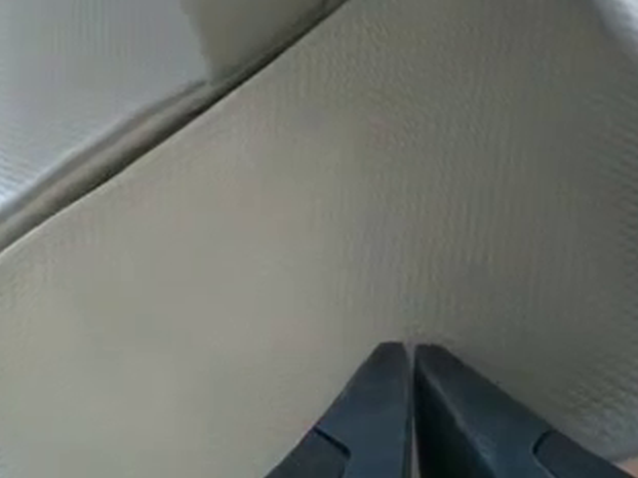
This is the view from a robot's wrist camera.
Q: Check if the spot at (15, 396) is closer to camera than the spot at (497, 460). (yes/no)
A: No
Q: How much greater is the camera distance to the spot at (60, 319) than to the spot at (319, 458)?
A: 7.2 cm
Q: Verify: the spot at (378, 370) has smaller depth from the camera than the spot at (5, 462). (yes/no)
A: Yes
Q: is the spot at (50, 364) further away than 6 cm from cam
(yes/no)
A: Yes
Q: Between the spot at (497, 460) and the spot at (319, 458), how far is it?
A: 1.8 cm
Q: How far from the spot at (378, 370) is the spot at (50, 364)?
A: 7.8 cm
